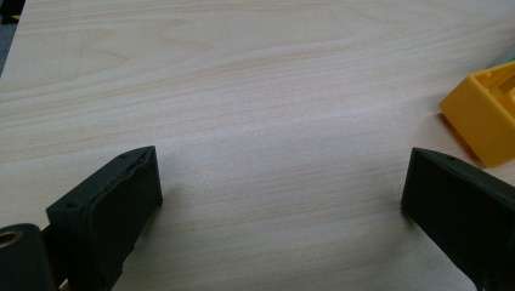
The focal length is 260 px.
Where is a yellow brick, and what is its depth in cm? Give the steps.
Position in the image: (482, 114)
Endpoints: (476, 73), (476, 158)
Size in pixels = 158 - 73 = 85 px
Actual size: about 3.2 cm
Distance from the camera = focal length * actual size / size in pixels = 260 * 3.2 / 85 = 9.8 cm
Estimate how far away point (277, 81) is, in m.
0.124
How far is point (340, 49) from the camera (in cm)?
13.3
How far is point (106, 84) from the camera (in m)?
0.125
